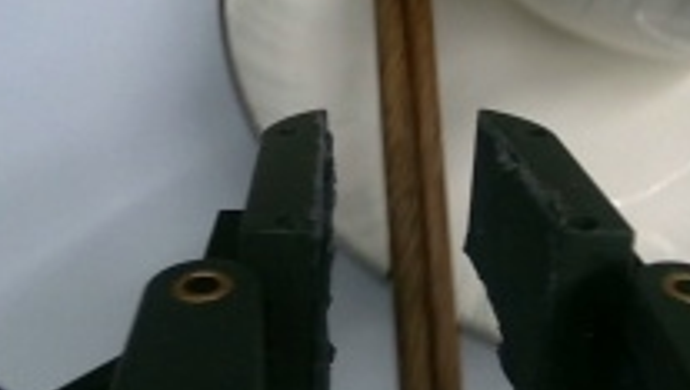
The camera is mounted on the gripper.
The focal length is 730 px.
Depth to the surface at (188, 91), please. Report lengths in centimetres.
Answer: The camera is 18.3 cm from the surface at (188, 91).
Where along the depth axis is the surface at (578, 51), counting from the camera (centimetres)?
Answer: 18.2 cm from the camera.
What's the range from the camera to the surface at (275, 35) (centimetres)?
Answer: Maybe 16.8 cm.
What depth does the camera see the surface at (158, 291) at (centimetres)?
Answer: 7.0 cm, roughly.
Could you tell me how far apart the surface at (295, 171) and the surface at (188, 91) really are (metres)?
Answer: My estimate is 0.107 m.
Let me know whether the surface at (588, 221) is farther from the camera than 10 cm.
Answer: no
